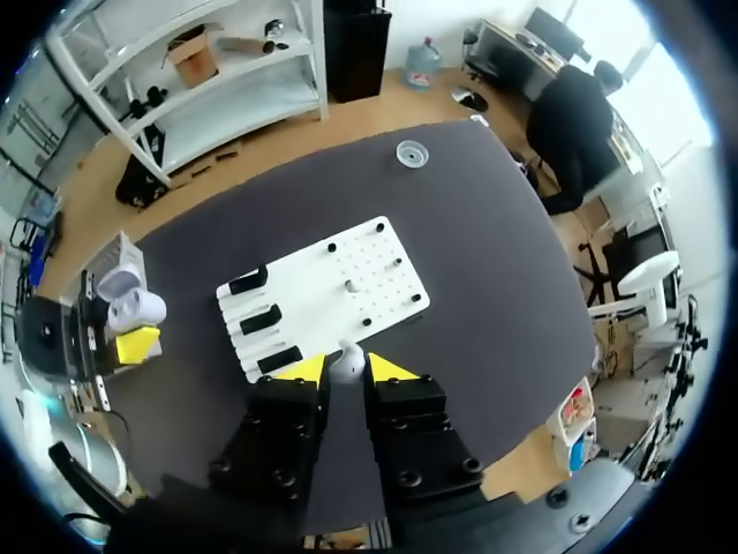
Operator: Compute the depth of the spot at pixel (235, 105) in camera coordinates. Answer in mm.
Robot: The camera is 1231 millimeters from the spot at pixel (235, 105).
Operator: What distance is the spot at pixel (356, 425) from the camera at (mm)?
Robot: Close to 307 millimeters.
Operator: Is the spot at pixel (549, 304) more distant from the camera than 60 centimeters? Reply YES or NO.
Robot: NO
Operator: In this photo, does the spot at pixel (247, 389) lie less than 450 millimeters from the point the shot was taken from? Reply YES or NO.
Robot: YES
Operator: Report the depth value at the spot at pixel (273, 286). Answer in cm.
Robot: Looks like 34.9 centimeters.
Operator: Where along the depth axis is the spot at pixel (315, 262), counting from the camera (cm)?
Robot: Somewhere near 36.1 centimeters.
